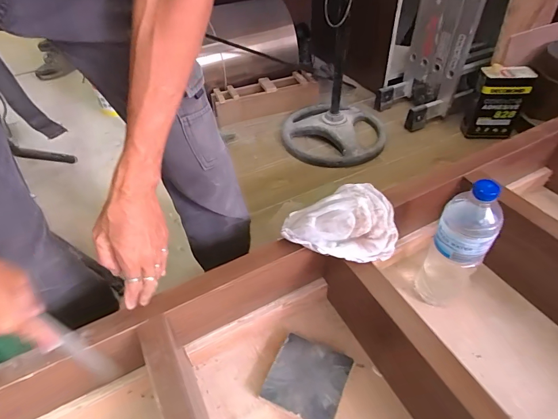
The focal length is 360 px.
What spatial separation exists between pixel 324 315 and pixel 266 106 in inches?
44.34

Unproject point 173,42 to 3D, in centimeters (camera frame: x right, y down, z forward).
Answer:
(-10.6, -16.8, 36.0)

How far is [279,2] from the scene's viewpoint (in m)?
1.648

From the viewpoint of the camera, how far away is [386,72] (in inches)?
66.69

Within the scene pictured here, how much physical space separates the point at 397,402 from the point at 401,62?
1633mm

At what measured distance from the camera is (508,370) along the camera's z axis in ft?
1.868

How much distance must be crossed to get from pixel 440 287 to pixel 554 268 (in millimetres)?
177

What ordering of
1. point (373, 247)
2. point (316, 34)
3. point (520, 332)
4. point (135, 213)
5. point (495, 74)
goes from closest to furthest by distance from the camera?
point (135, 213) → point (373, 247) → point (520, 332) → point (495, 74) → point (316, 34)

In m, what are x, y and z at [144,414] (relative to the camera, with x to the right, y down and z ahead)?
(-0.204, 0.309, 0.543)

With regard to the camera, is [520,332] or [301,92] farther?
[301,92]

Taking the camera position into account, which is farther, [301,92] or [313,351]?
[301,92]

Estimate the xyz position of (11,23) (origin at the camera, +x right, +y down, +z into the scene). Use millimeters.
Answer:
(-273, -189, 367)

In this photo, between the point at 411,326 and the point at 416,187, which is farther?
the point at 416,187

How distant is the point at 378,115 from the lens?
163.5cm

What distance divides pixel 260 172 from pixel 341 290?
3.089 feet

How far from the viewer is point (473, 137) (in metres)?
1.457

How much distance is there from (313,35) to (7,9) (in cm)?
183.2

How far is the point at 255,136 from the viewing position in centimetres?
154.2

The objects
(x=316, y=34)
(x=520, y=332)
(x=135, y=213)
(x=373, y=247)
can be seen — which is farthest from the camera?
(x=316, y=34)

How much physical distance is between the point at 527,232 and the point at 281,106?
1.157 meters

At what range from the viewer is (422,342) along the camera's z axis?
1.471 feet

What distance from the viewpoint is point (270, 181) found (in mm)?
1500

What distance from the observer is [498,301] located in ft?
2.131
